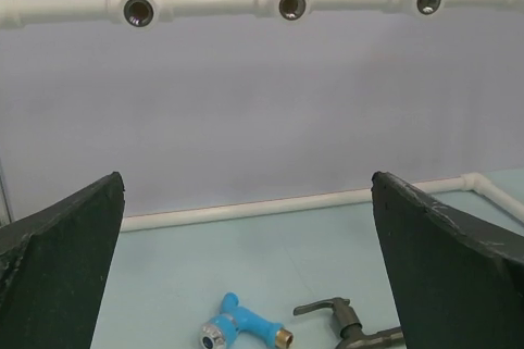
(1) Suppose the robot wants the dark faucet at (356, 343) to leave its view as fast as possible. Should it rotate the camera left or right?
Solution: Left.
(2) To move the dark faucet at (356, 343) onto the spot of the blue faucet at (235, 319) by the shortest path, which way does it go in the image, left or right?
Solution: Left.
